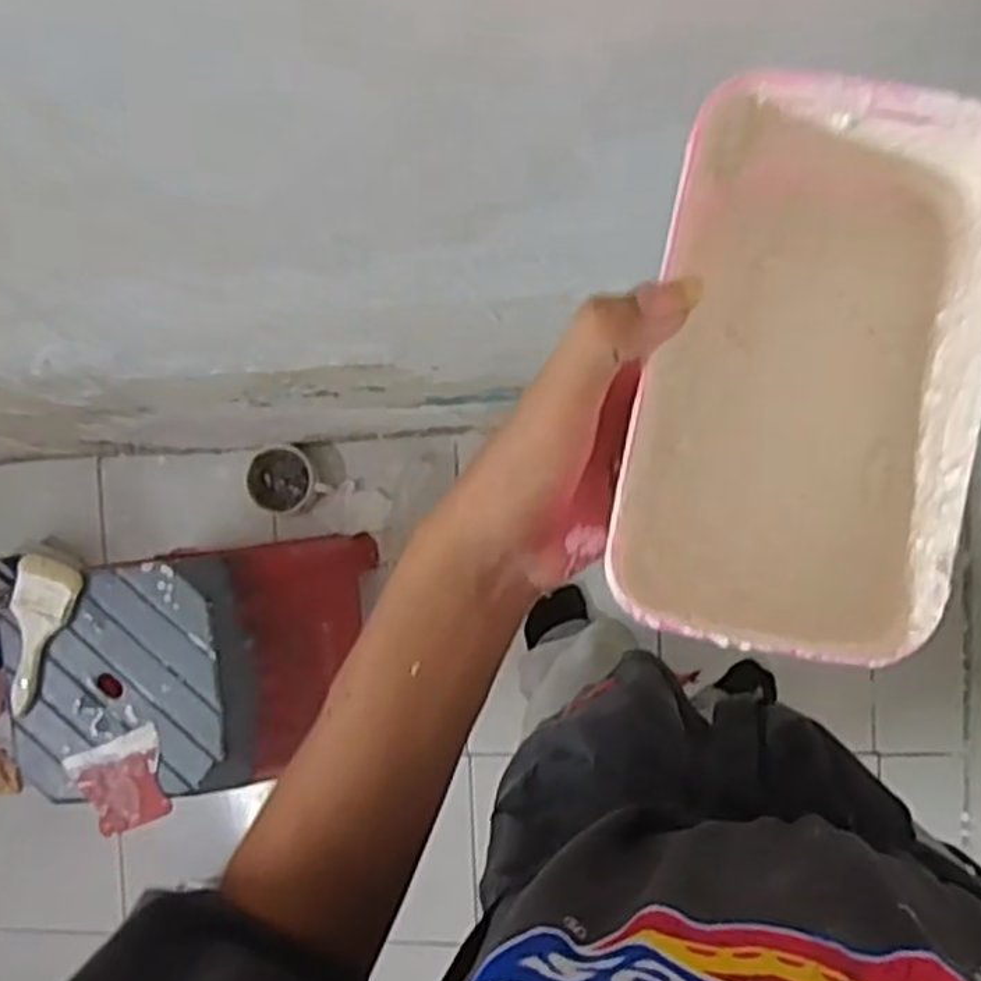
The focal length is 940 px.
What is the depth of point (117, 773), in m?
1.052
